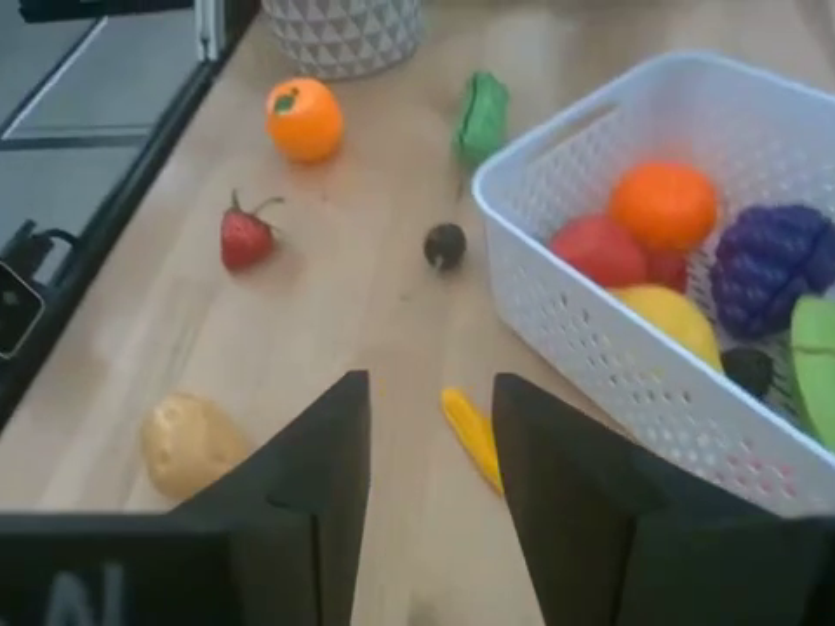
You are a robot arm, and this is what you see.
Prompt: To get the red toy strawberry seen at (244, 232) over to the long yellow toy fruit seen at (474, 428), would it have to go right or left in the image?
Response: Right.

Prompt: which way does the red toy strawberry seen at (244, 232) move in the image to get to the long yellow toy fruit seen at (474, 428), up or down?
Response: Down.

